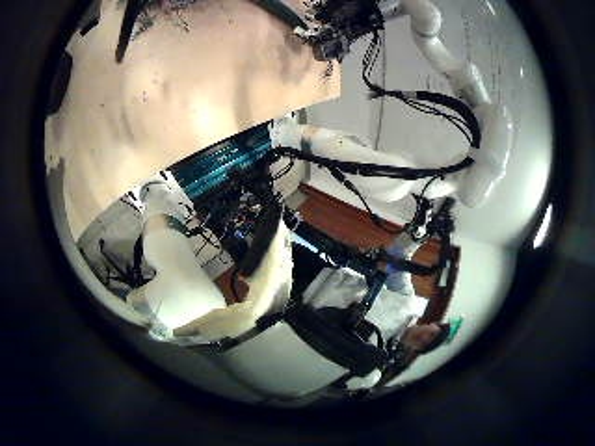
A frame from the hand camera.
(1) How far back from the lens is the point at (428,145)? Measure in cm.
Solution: 82.3
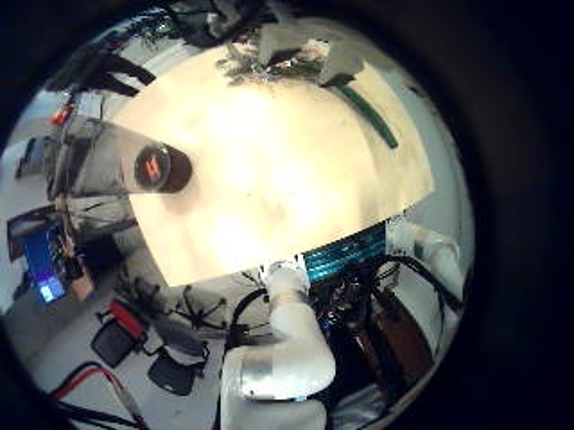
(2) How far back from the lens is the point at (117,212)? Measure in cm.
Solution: 133.6
